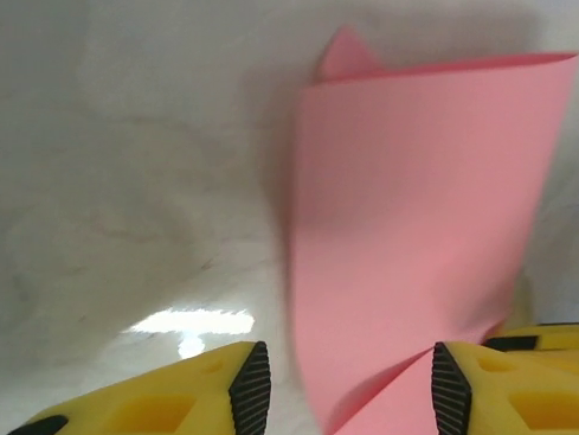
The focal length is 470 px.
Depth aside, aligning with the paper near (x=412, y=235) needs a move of 2 centimeters to the right and 0 centimeters up.
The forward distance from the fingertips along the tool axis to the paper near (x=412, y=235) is 5 centimeters.
